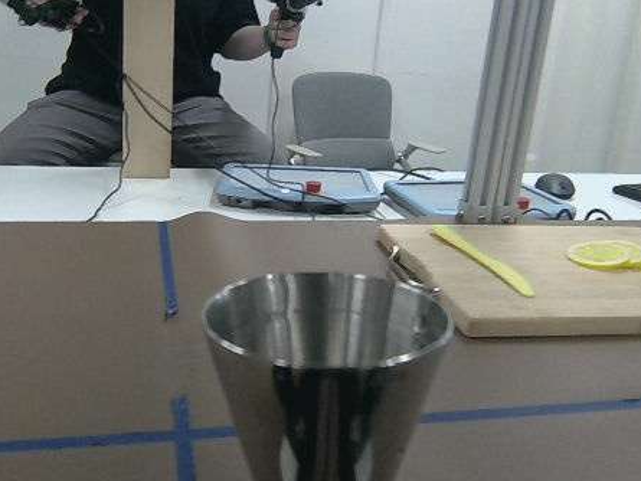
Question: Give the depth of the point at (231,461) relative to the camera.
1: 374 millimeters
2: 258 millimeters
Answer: 1

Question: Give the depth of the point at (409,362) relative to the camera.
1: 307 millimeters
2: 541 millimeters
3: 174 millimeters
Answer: 3

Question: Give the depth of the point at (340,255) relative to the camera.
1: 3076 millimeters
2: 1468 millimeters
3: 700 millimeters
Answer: 3

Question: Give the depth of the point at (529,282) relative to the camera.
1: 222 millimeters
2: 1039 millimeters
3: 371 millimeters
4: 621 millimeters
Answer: 4

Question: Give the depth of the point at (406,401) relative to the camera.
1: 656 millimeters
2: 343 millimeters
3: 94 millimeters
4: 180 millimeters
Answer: 4

